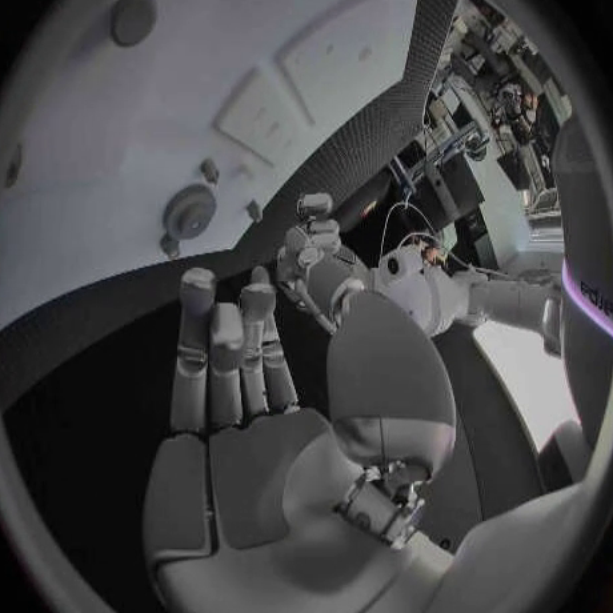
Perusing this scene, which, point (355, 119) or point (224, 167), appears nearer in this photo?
point (224, 167)

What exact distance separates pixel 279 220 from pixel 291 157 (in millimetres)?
189

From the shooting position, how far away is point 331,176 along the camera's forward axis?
369 millimetres

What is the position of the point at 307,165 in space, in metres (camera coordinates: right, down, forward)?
(0.002, -0.190, 0.269)

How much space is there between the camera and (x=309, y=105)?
14.7 cm

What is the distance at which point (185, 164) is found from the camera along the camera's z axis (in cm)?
11.5

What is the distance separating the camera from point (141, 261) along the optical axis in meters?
0.155

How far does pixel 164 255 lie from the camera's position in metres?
0.183

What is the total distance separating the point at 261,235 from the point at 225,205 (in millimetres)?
192

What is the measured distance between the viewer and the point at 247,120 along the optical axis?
0.383ft

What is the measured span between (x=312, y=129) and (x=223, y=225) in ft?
0.547

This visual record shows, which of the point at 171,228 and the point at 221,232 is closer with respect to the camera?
the point at 171,228

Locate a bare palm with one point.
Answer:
(232, 389)

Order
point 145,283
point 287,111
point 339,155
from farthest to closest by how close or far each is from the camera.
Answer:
point 339,155, point 145,283, point 287,111

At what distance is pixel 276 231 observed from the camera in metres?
0.445

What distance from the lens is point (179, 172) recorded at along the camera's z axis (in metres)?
0.116

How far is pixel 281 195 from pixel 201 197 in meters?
0.182

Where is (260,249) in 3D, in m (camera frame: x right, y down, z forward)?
(-0.128, -0.128, 0.484)
